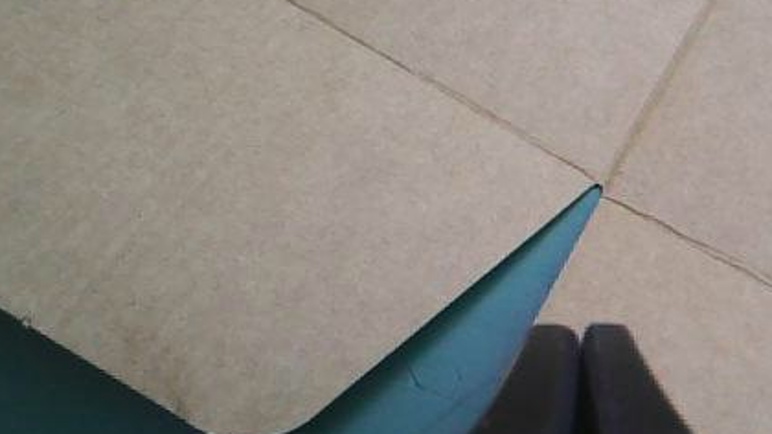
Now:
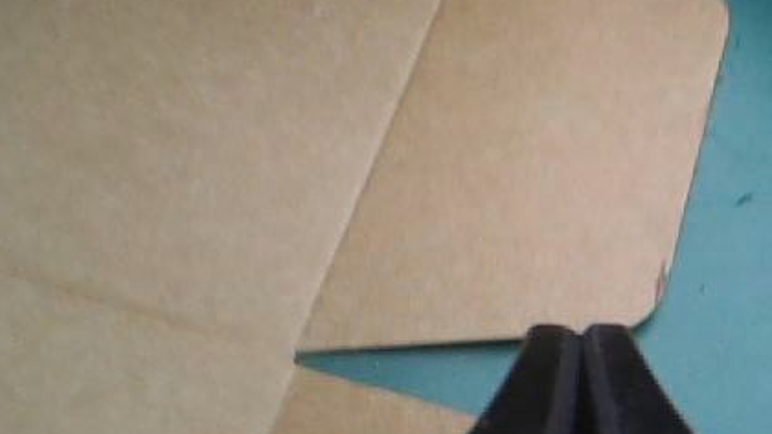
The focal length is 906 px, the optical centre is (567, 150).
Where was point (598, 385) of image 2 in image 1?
on the gripper
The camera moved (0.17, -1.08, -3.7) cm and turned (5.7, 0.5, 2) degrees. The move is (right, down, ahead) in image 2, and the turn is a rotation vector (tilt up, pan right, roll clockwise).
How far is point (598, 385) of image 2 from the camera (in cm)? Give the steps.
Same point in image 1: it moves with the camera, so can't triangulate
Depth ≈ 10.0 cm
